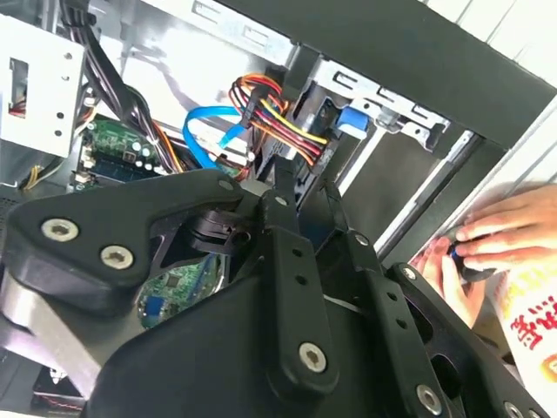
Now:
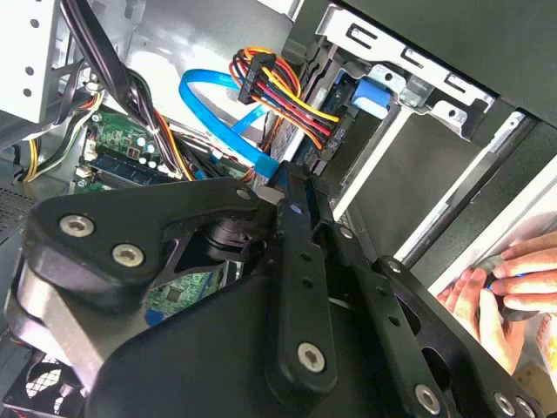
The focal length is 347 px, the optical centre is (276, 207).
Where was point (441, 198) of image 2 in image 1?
[410, 198]
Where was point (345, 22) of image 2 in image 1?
[331, 70]
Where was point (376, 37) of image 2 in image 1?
[356, 81]
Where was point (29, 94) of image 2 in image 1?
[59, 134]
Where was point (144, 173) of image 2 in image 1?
[141, 175]
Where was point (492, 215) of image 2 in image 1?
[450, 210]
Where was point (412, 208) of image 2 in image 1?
[387, 201]
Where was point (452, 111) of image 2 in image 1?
[418, 130]
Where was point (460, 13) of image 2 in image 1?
[422, 62]
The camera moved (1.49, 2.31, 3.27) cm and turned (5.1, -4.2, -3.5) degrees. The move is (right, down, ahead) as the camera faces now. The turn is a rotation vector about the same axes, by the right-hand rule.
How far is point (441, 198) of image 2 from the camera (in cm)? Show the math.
In image 1: (410, 198)
Lens distortion: small
Corrected for the turn = (410, 198) rotated by (-5.1, 4.2, 3.5) degrees = (440, 238)
Disparity in y = 238 - 198 = 40 px
Pixels from centre = 238 - 207 = 31 px
Depth = (focal length · move down - pixels from centre · move ahead) / disparity = (347 · 2.31 - 31 · 3.27) / 40 = (801.57 - 101.37) / 40 = 700.2 / 40 = 17.5 cm
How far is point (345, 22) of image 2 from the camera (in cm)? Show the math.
In image 1: (331, 70)
Lens distortion: small
Corrected for the turn = (331, 70) rotated by (-5.1, 4.2, 3.5) degrees = (363, 107)
Disparity in y = 107 - 22 = 85 px
Pixels from centre = 107 - 207 = -100 px
Depth = (focal length · move down - pixels from centre · move ahead) / disparity = (347 · 2.31 - (-100) · 3.27) / 85 = (801.57 - (-327)) / 85 = 1128.57 / 85 = 13.3 cm
